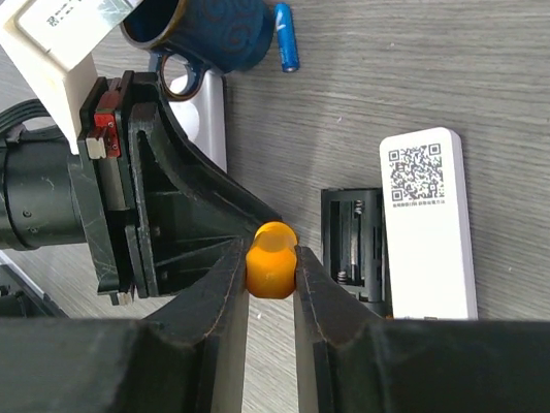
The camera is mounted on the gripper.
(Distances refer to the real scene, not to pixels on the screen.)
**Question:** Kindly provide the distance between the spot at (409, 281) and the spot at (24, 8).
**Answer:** 192mm

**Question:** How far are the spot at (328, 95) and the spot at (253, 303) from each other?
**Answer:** 148mm

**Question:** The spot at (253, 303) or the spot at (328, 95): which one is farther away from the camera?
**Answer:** The spot at (253, 303)

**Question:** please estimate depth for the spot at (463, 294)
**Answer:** 178mm

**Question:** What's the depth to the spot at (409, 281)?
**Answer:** 193mm

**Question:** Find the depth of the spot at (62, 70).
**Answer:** 149mm

